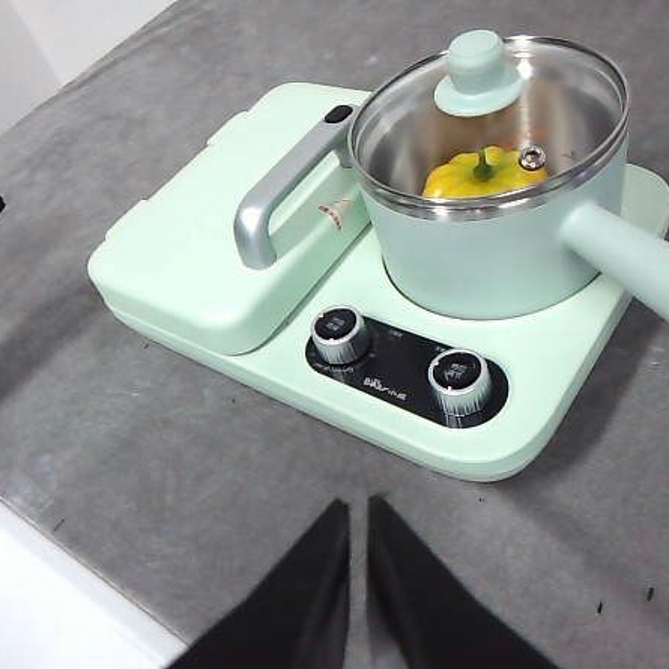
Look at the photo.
How far off is the object at (x=481, y=176) from whoever took this picture? I need it in mm. 398mm
How far would I have to move to get from the lid at (x=501, y=93) to the object at (x=481, y=176) in a straight line? I need it in mm. 50mm
open gripper how much for the lid at (x=501, y=93)? I need it in mm. 97mm
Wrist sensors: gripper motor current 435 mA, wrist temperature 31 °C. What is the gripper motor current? The gripper motor current is 435 mA.
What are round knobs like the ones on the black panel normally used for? They are turned to adjust an appliance's settings.
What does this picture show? A pale green cooking appliance sits on a grey surface, with a matching pot on its right side holding something yellow with a green stem under a clear lid.
Actual length of the lid at (x=501, y=93), please. I need it in mm. 152mm
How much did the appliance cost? The photo can't tell me that.
